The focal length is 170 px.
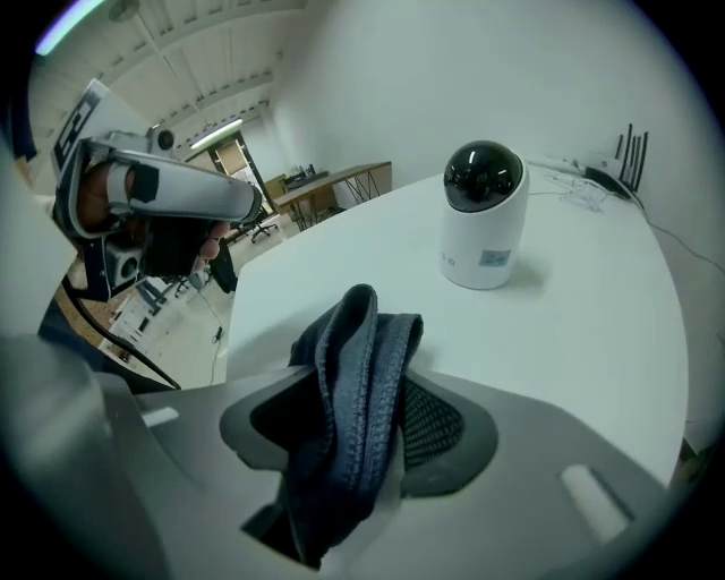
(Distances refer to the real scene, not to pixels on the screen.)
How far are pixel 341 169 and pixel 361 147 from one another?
54.5 centimetres

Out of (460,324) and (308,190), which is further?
(308,190)

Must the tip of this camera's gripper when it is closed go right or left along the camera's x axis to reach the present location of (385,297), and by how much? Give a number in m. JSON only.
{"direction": "right", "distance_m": 0.029}

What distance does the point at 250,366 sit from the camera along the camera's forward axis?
0.14m

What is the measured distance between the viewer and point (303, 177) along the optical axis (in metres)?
2.38

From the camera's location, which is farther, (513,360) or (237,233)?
(237,233)

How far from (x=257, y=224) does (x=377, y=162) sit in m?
2.82

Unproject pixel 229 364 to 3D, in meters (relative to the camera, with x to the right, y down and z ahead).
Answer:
(-0.142, 0.085, 0.148)

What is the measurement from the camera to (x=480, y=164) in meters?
0.09

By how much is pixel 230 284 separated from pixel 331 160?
6.082 feet

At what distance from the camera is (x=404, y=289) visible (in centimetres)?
15.9

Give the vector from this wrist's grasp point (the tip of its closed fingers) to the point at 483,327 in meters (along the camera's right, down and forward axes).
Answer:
(0.095, -0.022, 0.002)

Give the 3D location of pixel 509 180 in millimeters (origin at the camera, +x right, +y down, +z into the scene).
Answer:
(94, -67, 79)

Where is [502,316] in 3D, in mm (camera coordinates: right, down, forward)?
(107, 24, 108)

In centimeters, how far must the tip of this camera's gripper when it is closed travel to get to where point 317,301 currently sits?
9.3

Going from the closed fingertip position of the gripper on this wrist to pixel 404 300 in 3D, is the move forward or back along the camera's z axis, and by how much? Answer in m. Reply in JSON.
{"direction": "forward", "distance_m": 0.043}

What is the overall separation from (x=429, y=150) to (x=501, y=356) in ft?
4.13

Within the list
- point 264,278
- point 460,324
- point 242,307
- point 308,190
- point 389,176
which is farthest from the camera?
point 389,176

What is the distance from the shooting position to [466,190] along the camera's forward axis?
0.321ft

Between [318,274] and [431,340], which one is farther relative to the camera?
[318,274]

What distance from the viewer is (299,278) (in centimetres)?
22.9

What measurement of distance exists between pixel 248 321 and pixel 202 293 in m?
2.93

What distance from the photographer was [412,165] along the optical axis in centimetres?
107.2

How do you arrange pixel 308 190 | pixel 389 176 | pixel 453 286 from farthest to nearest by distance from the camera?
pixel 389 176
pixel 308 190
pixel 453 286

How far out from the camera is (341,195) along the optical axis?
2248 mm

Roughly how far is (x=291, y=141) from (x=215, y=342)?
3251 mm

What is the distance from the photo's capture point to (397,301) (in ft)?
0.50
